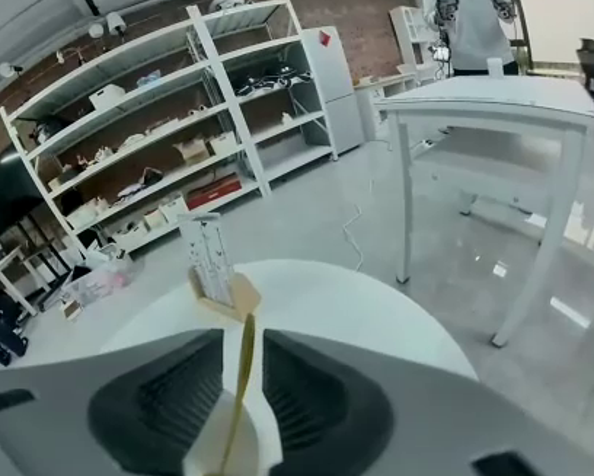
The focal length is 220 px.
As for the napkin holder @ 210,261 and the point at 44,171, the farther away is the point at 44,171.
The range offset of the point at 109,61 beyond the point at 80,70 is 17 centimetres.
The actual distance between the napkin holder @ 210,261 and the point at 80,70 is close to 222 centimetres.
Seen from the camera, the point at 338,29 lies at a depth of 253 centimetres.
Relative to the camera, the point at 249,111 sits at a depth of 237 centimetres.
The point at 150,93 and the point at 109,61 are 48 centimetres apart.
